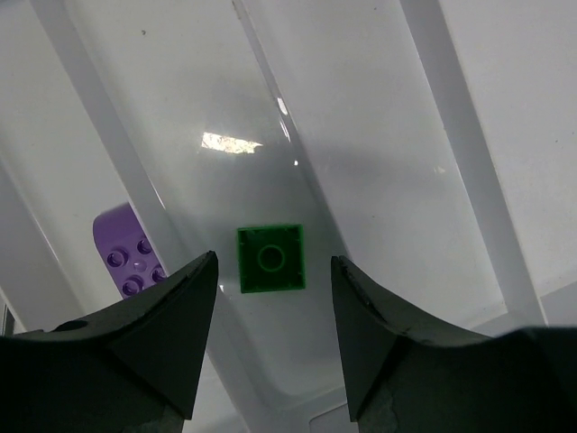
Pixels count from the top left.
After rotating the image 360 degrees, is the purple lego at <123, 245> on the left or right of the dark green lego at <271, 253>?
Left.
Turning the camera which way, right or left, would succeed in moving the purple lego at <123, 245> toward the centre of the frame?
Left.
